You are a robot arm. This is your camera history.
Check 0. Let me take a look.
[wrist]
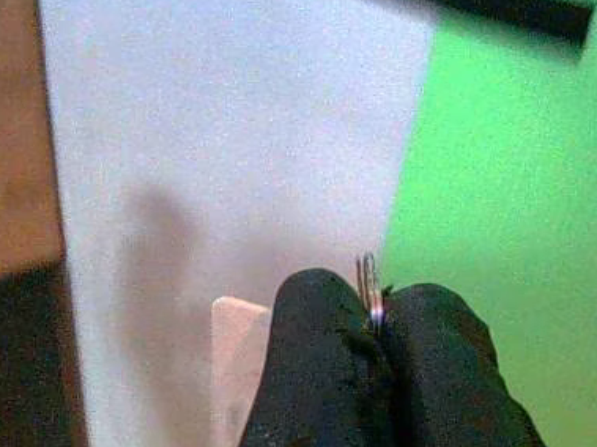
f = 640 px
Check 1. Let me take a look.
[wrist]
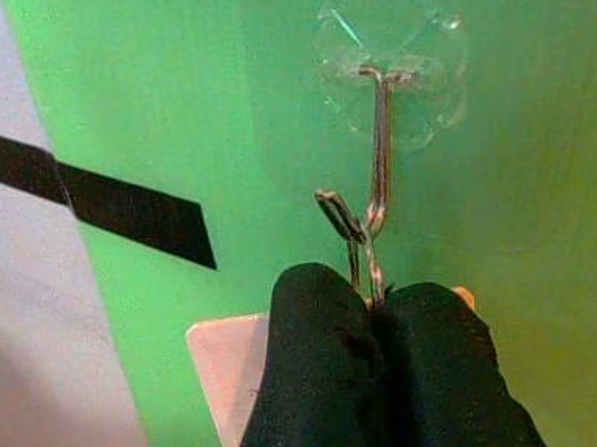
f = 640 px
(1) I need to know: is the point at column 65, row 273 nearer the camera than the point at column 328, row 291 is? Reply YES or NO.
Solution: NO
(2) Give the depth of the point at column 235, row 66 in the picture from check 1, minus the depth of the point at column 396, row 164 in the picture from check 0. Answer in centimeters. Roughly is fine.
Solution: -13
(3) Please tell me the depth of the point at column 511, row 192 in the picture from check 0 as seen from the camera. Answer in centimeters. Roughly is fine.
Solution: 21
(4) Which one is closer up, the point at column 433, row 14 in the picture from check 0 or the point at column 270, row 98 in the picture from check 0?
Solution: point at column 433, row 14 in the picture from check 0
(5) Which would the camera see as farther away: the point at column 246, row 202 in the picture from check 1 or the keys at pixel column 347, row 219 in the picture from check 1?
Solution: point at column 246, row 202 in the picture from check 1
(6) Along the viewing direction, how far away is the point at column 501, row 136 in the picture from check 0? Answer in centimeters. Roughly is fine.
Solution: 21
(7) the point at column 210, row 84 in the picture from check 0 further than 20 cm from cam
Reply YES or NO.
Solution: YES
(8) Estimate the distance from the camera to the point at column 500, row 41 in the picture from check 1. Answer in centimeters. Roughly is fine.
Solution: 9
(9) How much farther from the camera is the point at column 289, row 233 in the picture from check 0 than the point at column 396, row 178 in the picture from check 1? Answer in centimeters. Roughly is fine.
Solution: 20
